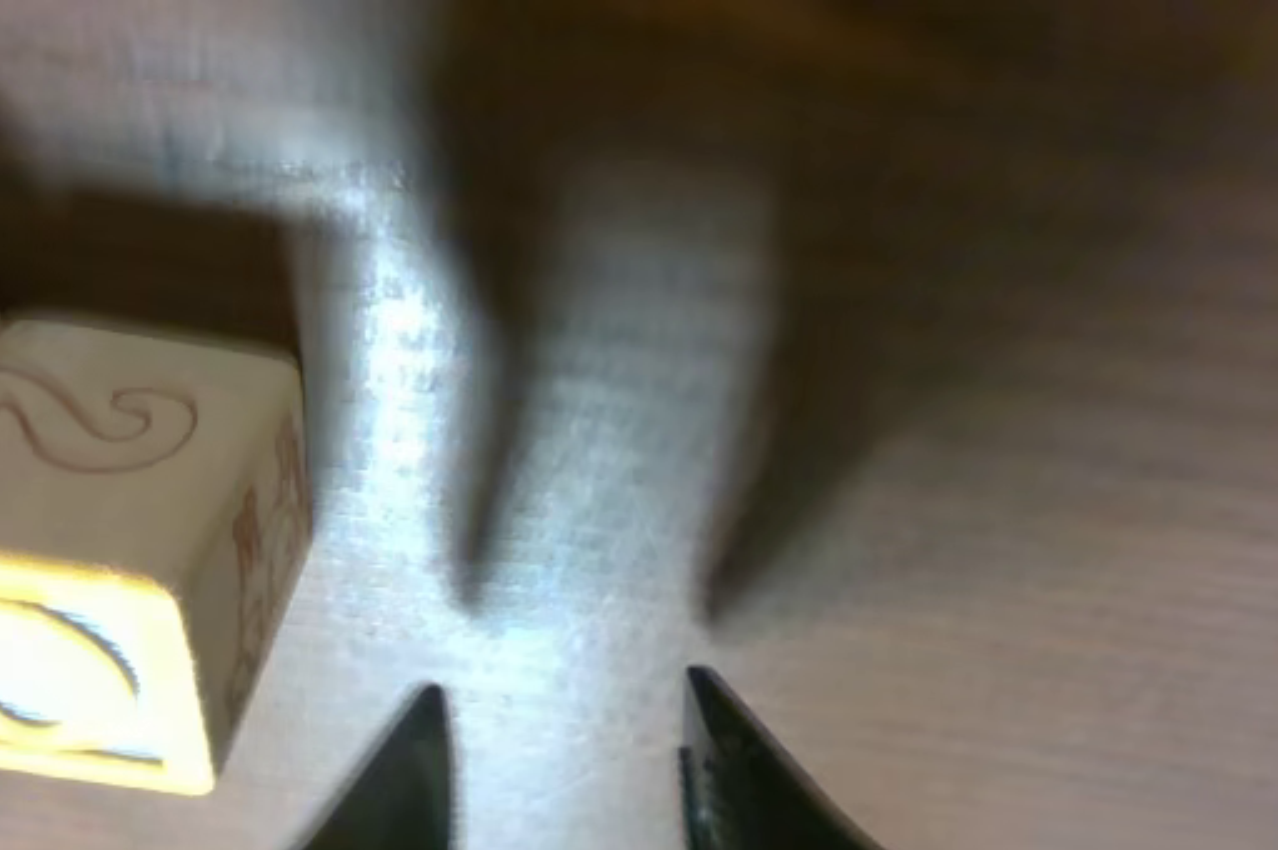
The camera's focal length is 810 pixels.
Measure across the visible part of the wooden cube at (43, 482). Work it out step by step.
Physical size ≈ 4.0 cm
Edges: (1, 765), (68, 325)
Size in pixels = √((68 − 1)² + (765 − 325)²) = 445 px
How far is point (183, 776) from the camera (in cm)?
6.9
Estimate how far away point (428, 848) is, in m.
0.07
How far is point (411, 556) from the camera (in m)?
0.10
